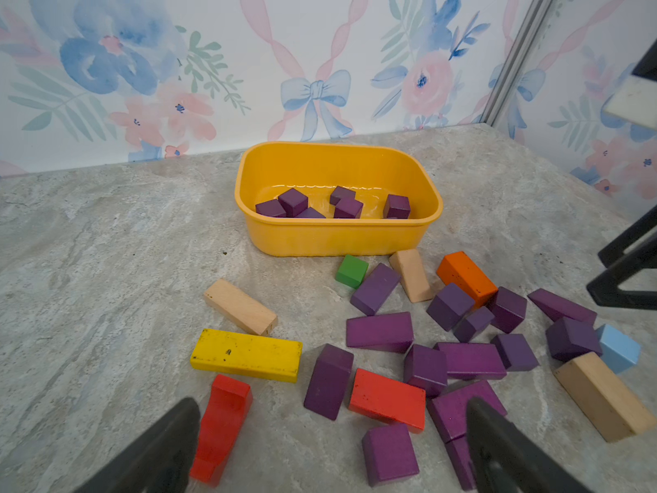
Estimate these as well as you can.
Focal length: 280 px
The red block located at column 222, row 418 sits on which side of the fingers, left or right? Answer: left
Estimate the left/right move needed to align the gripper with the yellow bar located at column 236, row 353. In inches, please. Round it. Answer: 3 to the left
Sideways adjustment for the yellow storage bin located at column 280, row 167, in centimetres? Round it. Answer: 8 to the left
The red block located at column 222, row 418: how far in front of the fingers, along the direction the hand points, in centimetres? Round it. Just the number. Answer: 7
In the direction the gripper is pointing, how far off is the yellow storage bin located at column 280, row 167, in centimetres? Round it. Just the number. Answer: 35
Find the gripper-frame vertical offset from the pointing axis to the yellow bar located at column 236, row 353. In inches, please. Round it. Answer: 4 down
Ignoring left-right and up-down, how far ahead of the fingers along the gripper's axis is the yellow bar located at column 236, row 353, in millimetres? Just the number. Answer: 111
